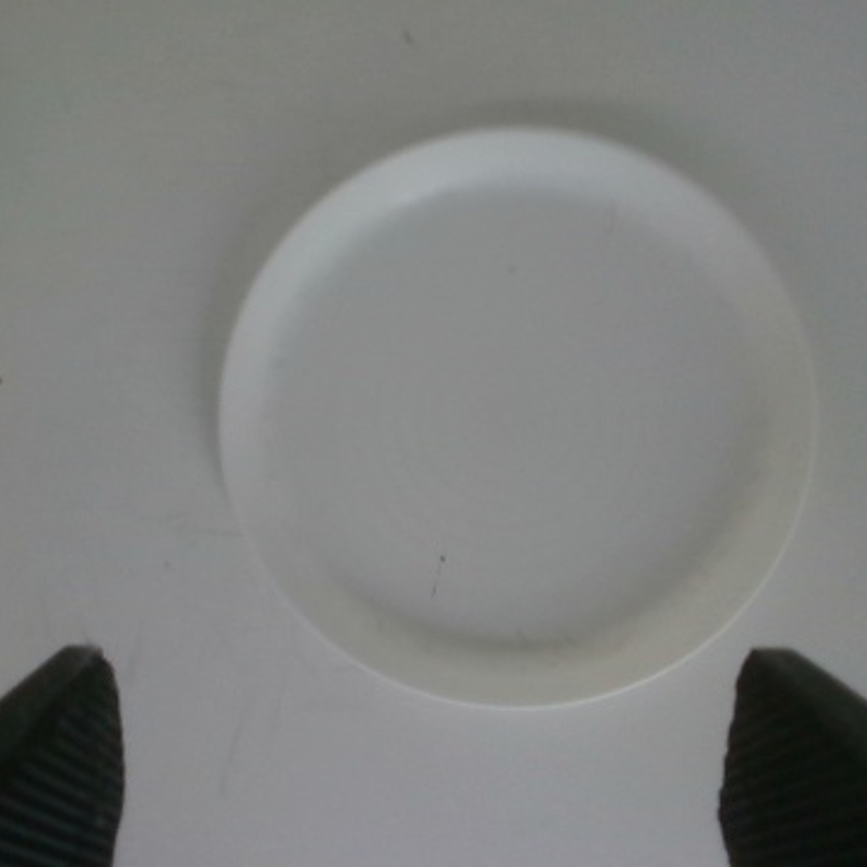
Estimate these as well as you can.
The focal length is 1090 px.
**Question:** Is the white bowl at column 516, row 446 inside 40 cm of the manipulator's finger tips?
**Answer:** Yes.

